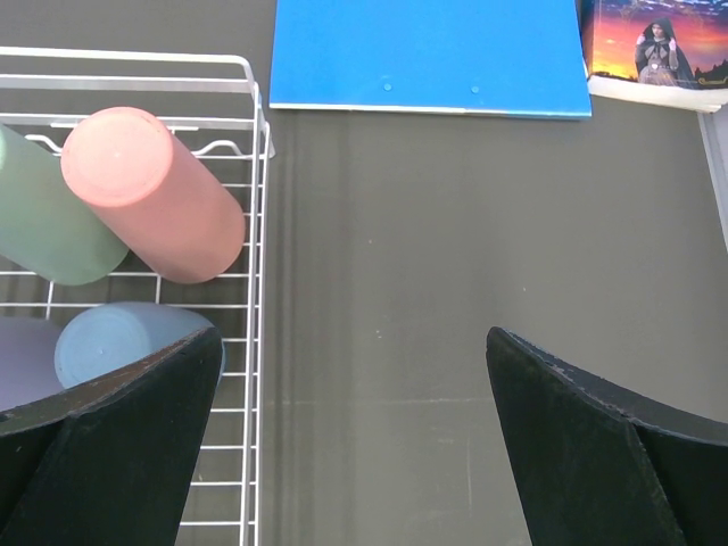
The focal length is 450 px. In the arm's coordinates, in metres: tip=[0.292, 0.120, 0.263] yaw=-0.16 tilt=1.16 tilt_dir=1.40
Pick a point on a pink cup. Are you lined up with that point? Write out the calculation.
Pink cup: at (125, 165)
Going straight down, the gripper lands at: (349, 379)
Offset right in the image ≈ -0.122 m
Offset up in the image ≈ 0.101 m
Image right, in the arm's axes = (cos(yaw), sin(yaw)) = (cos(-0.16), sin(-0.16)) = (0.987, -0.159)
Image up, in the arm's axes = (-sin(yaw), cos(yaw)) = (0.159, 0.987)
Move = offset right × image right + offset up × image up = -0.122 × (0.987, -0.159) + 0.101 × (0.159, 0.987) = (-0.104, 0.119) m
New position = tip + move = (0.292, 0.120) + (-0.104, 0.119) = (0.188, 0.239) m
Length of the move = √((-0.104)² + 0.119²) = 0.158 m
Lined up (within 0.02 m)? 0.158 ≥ 0.02, so no
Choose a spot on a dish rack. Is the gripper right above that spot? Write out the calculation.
Dish rack: at (41, 79)
Going straight down, the gripper lands at: (349, 379)
Offset right in the image ≈ -0.228 m
Offset up in the image ≈ 0.205 m
Image right, in the arm's axes = (cos(yaw), sin(yaw)) = (cos(-0.16), sin(-0.16)) = (0.987, -0.159)
Image up, in the arm's axes = (-sin(yaw), cos(yaw)) = (0.159, 0.987)
Move = offset right × image right + offset up × image up = -0.228 × (0.987, -0.159) + 0.205 × (0.159, 0.987) = (-0.192, 0.239) m
New position = tip + move = (0.292, 0.120) + (-0.192, 0.239) = (0.100, 0.359) m
Length of the move = √((-0.192)² + 0.239²) = 0.307 m
Lined up (within 0.02 m)? 0.307 ≥ 0.02, so no
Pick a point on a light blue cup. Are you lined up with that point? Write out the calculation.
Light blue cup: at (109, 336)
Going straight down, the gripper lands at: (349, 379)
Offset right in the image ≈ -0.131 m
Offset up in the image ≈ 0.013 m
Image right, in the arm's axes = (cos(yaw), sin(yaw)) = (cos(-0.16), sin(-0.16)) = (0.987, -0.159)
Image up, in the arm's axes = (-sin(yaw), cos(yaw)) = (0.159, 0.987)
Move = offset right × image right + offset up × image up = -0.131 × (0.987, -0.159) + 0.013 × (0.159, 0.987) = (-0.127, 0.034) m
New position = tip + move = (0.292, 0.120) + (-0.127, 0.034) = (0.165, 0.154) m
Length of the move = √((-0.127)² + 0.034²) = 0.131 m
Lined up (within 0.02 m)? 0.131 ≥ 0.02, so no
